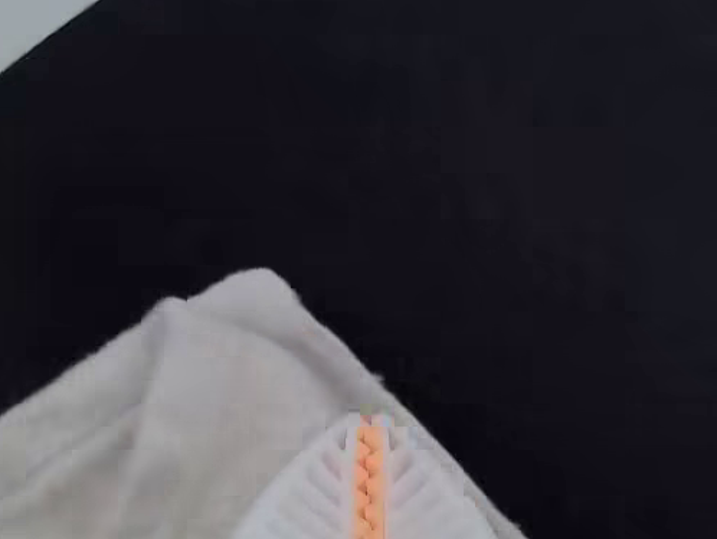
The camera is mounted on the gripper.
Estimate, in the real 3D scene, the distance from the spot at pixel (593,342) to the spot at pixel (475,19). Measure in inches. 6.2 inches
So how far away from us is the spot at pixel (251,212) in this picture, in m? That's 0.275 meters.
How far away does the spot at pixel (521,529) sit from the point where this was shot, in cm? It's 19.8 centimeters away.
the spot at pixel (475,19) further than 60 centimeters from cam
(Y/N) N.
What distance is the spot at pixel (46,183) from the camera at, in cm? Roughly 30.5 centimeters.
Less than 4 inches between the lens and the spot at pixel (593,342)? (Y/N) N.
